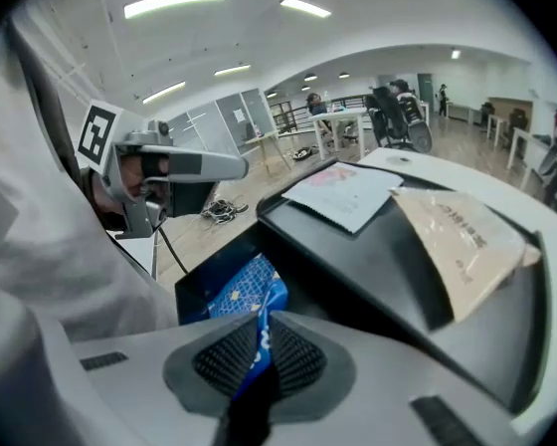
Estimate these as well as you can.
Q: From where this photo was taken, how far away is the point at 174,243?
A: 183.7 cm
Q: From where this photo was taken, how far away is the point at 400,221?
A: 9.8 cm
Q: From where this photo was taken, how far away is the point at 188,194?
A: 16.7 cm
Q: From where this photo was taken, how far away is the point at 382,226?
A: 10.0 cm
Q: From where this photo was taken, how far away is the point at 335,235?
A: 10.7 cm
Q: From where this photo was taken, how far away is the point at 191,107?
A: 359.5 cm
